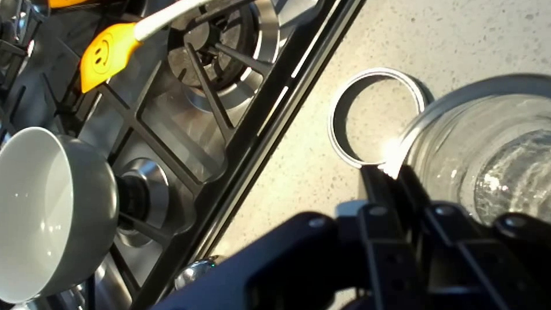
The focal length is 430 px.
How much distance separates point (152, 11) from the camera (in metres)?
0.516

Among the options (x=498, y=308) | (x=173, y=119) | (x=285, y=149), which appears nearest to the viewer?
(x=498, y=308)

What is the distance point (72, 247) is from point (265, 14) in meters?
0.307

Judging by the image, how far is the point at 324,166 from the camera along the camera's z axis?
385 millimetres

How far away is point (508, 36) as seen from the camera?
1.007ft

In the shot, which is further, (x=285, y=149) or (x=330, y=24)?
(x=285, y=149)

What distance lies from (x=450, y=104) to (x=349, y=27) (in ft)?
0.735

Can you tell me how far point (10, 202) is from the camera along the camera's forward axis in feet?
1.665

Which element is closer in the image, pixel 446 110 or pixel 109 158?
pixel 446 110

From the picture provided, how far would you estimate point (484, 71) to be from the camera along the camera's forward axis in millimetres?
314

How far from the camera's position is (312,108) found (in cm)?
40.0

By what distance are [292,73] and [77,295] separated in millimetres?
374

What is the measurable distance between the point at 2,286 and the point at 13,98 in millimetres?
348

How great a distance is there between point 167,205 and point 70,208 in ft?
0.435

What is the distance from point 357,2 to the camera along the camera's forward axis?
0.376 m

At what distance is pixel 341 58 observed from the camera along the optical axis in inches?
15.26

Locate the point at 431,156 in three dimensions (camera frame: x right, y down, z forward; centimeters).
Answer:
(7.2, 0.1, 19.2)

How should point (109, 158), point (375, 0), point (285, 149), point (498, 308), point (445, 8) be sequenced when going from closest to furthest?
point (498, 308) < point (445, 8) < point (375, 0) < point (285, 149) < point (109, 158)

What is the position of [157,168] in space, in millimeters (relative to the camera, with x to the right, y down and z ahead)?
(-147, 17, 548)

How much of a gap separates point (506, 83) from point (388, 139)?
0.179 m

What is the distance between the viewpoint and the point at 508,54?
306 mm

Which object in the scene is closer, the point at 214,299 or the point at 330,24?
the point at 214,299

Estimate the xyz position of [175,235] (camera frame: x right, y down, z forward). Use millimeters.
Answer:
(-96, 79, 424)
